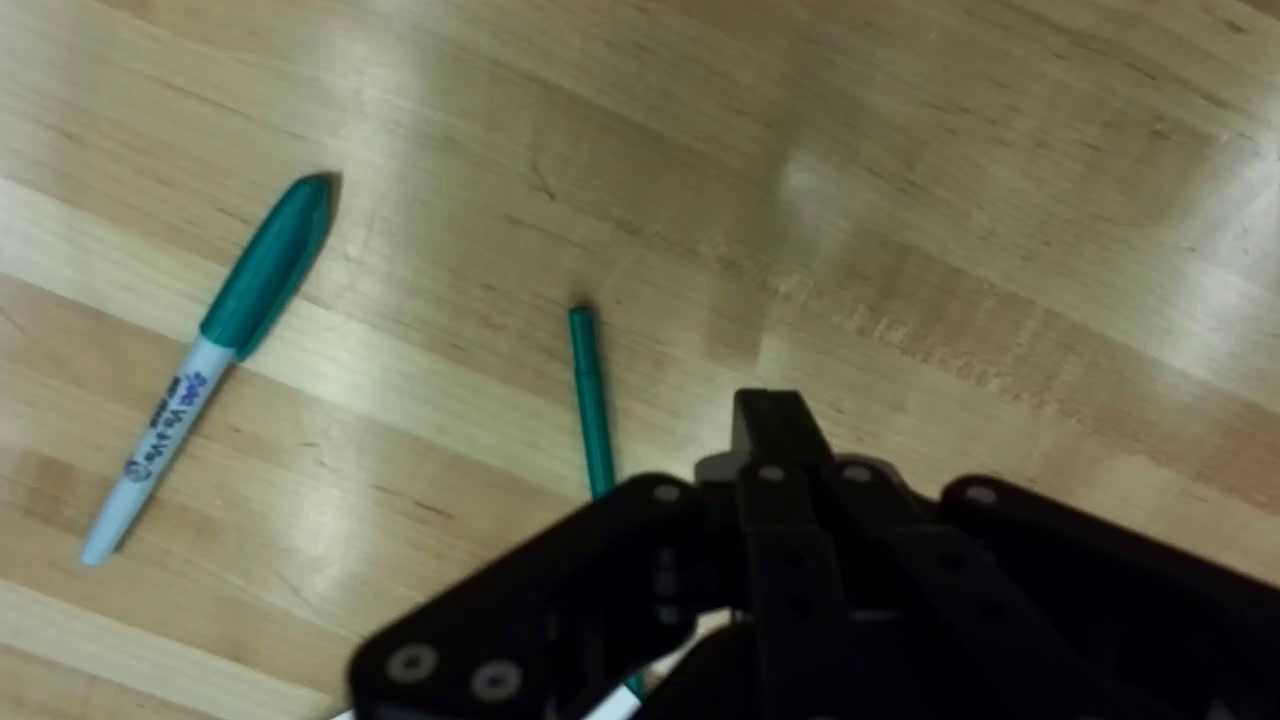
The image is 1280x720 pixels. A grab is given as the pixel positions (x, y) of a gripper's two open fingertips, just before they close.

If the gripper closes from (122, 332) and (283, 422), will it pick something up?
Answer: Yes

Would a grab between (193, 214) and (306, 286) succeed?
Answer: No

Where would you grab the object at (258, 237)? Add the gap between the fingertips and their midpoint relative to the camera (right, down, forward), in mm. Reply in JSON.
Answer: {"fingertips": [[148, 353], [250, 416]], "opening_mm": 32, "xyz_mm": [-125, 7, 207]}

